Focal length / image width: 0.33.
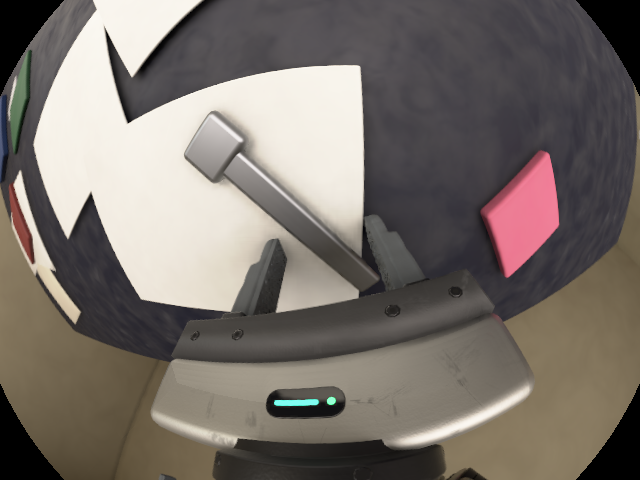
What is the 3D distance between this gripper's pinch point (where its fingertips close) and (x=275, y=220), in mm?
38

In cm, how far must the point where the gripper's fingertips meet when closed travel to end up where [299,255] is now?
2.3

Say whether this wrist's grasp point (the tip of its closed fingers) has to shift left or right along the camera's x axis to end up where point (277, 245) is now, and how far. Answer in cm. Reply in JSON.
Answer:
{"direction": "left", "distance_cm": 3.2}

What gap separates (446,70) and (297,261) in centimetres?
18.2

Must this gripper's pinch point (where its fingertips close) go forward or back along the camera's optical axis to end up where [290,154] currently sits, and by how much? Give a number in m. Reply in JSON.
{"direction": "back", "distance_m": 0.030}

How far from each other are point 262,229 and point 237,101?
90 mm

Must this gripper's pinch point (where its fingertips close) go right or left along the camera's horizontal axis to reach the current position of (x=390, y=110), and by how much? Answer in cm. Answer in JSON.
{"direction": "right", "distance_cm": 4.3}

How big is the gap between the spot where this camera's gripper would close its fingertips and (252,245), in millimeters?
55

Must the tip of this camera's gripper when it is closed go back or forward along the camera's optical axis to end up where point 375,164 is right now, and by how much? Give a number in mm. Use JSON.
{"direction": "back", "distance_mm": 21}

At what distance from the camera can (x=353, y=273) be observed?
0.157m

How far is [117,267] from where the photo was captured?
7.61 inches

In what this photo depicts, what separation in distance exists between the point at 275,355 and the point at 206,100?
5.75 inches

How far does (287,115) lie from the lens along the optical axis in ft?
0.360

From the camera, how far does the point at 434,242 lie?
161 mm

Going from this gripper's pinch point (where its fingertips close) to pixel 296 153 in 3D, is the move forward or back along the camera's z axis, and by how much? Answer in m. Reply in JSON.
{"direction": "back", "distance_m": 0.031}

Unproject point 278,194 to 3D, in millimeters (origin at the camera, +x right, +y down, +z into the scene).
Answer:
(-26, -28, 127)

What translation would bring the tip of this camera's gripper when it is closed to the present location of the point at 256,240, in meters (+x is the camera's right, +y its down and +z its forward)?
(-0.050, 0.001, 0.001)

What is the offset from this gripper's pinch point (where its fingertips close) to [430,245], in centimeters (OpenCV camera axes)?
(9.1, 0.5, 1.0)

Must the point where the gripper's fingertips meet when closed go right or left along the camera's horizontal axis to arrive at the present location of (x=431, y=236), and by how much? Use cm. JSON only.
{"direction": "right", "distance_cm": 8.9}

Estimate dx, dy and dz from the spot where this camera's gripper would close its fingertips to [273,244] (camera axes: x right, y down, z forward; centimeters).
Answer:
(-3.5, 0.4, -0.9)
